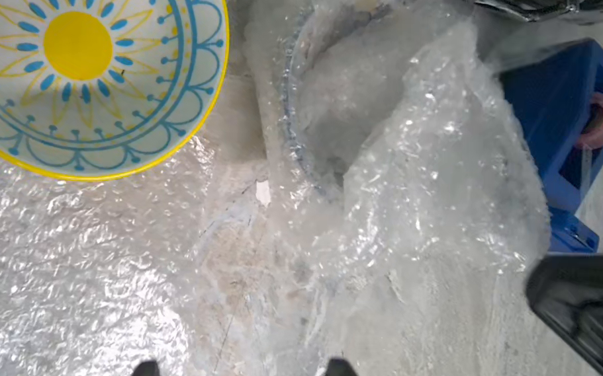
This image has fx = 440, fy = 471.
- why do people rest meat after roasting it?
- resting helps the meat hold on to its juices when you cut it.
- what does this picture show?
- it shows a decorated round dish, clear bubble wrap and a blue object on a scuffed pale surface, seen from above.
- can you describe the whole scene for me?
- a patterned dish with a yellow centre and yellow rim sits at the top left, with bubble wrap spread out below it. more crumpled clear wrap is bunched around a round item in the upper middle. a blue object and a dark, blurry part are at the right, all over a worn, pale surface.
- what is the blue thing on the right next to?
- it's next to the crumpled clear bubble wrap.
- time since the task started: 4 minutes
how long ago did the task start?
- 4 minutes ago
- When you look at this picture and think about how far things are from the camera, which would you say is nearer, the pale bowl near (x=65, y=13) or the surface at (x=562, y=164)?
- The pale bowl near (x=65, y=13).
